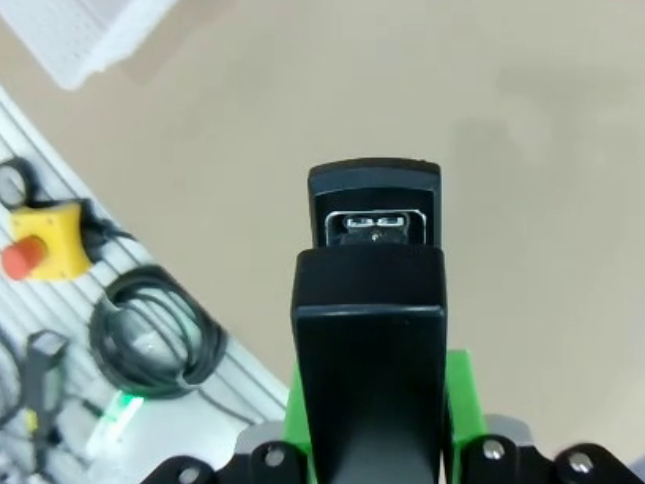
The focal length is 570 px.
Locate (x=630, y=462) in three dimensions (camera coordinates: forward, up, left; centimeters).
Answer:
(41.9, -19.3, -26.0)

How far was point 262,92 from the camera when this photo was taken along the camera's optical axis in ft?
1.187

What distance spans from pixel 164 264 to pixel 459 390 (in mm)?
337

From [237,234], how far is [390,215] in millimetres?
286

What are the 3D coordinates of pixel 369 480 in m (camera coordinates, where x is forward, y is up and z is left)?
(0.113, -0.050, -0.009)

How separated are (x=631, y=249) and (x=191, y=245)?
0.312 meters

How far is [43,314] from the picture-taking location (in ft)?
2.109

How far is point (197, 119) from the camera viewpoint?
0.377 m

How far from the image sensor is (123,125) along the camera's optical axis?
0.389m

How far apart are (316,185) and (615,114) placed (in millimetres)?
277

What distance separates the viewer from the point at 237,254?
1.342 feet

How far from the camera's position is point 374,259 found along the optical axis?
0.100 metres

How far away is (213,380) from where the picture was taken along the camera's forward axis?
0.601 meters

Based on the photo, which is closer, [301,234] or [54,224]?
[301,234]

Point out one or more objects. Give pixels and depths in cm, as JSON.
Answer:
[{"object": "black stapler", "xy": [372, 297], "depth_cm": 9.4}]

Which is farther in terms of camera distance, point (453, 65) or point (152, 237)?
point (152, 237)

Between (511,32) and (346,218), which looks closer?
(346,218)

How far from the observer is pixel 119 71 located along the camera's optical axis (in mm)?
376
